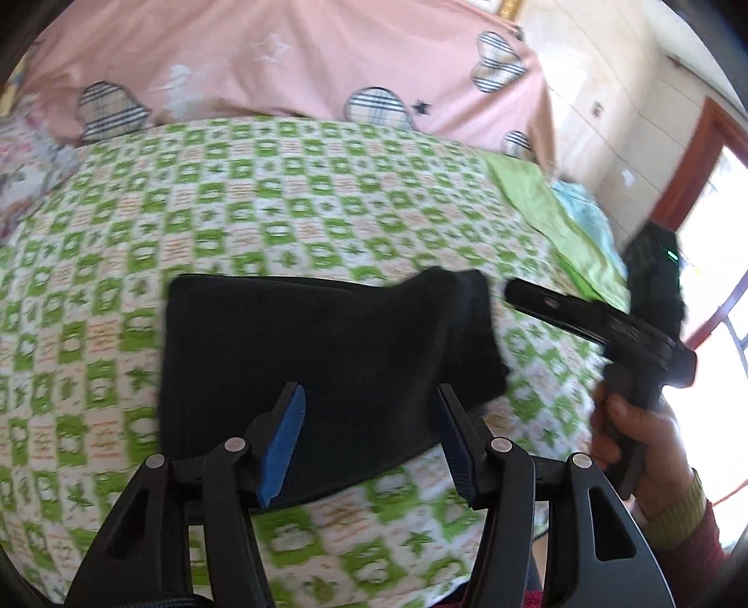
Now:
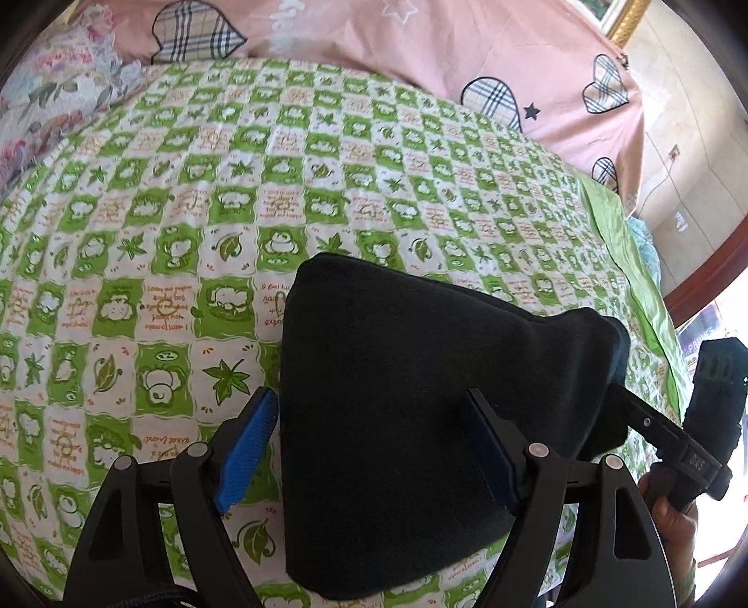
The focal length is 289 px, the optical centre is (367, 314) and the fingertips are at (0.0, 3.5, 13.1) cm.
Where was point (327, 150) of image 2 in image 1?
[214, 196]
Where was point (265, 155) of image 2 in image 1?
[165, 212]
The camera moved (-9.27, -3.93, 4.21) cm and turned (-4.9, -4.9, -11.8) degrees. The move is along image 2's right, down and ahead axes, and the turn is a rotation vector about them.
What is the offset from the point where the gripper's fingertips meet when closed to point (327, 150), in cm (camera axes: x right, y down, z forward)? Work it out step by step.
Same point in image 1: (214, 196)
Lens distortion: too large to triangulate
Depth ≈ 27.8 cm
Right of the camera ≈ -4.4 cm
Down from the camera ≈ -18.0 cm
From the fingertips = (right, down, depth) − fingertips = (-4.4, -18.0, 27.8) − (0.0, 3.5, 13.1) = (-4.4, -21.5, 14.7) cm
Is that point where the fingertips would close? no
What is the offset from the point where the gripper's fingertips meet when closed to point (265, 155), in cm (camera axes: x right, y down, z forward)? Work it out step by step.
Same point in image 1: (165, 212)
Lens distortion: too large to triangulate
Depth ≈ 24.4 cm
Right of the camera ≈ -10.3 cm
Down from the camera ≈ -15.9 cm
From the fingertips = (right, down, depth) − fingertips = (-10.3, -15.9, 24.4) − (0.0, 3.5, 13.1) = (-10.3, -19.4, 11.3) cm
Is that point where the fingertips would close? no
